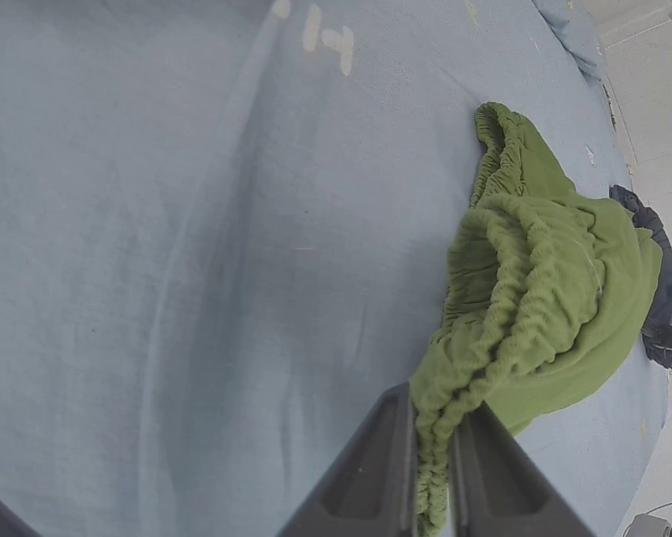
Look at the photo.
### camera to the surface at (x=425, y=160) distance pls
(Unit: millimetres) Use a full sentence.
In camera coordinates, the surface at (x=425, y=160) has a depth of 157 millimetres.

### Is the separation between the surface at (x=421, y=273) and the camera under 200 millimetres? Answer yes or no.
Yes.

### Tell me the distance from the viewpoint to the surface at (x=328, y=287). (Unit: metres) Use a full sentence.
The distance between the lens and the surface at (x=328, y=287) is 0.116 metres.

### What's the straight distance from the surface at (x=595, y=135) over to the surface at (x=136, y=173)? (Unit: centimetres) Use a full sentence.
The direct distance between the surface at (x=595, y=135) and the surface at (x=136, y=173) works out to 76.4 centimetres.

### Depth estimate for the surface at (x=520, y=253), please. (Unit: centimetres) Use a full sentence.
From the lens, the surface at (x=520, y=253) is about 7.7 centimetres away.

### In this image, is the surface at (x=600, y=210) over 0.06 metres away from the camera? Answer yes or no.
Yes.

